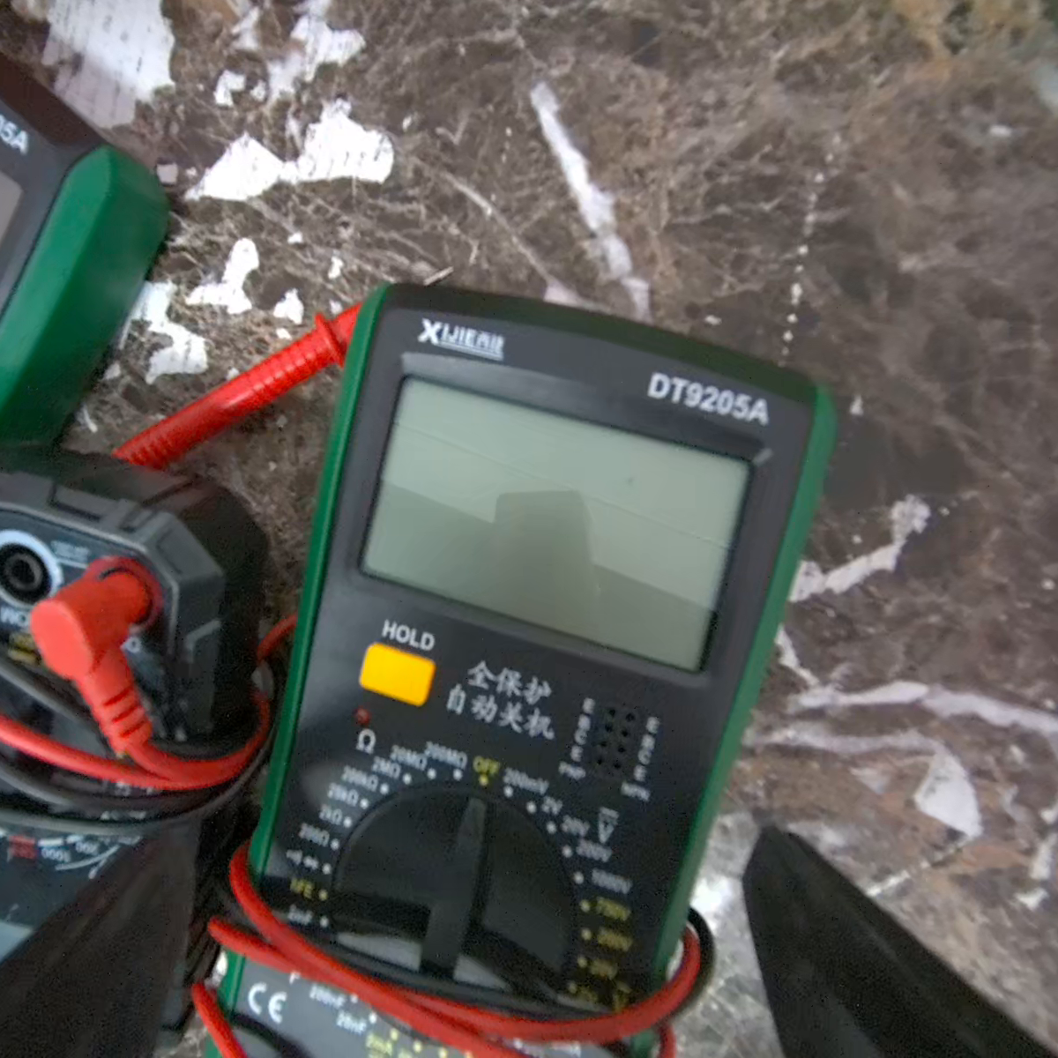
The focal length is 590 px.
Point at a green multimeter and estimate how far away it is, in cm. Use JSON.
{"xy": [573, 468], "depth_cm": 9.3}
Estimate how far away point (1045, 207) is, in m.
0.114
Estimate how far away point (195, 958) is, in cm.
10.7
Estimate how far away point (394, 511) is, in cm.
9.7
